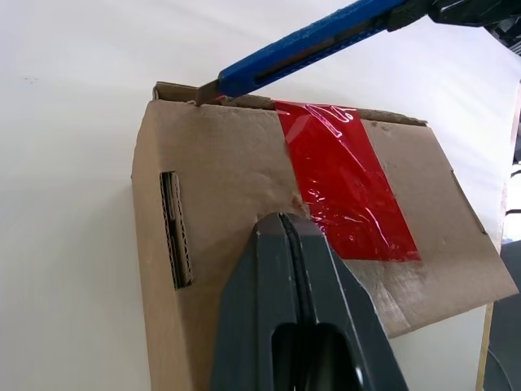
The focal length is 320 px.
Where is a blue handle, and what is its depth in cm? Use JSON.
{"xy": [250, 73], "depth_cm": 10.2}
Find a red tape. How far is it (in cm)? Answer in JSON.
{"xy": [344, 186], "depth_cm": 12.4}
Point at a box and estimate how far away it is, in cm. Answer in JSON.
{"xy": [212, 170], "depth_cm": 10.4}
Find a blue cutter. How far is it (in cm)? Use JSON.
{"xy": [353, 24], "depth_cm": 9.1}
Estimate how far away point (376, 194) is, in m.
0.13
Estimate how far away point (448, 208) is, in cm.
14.3
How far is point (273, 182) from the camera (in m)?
0.11
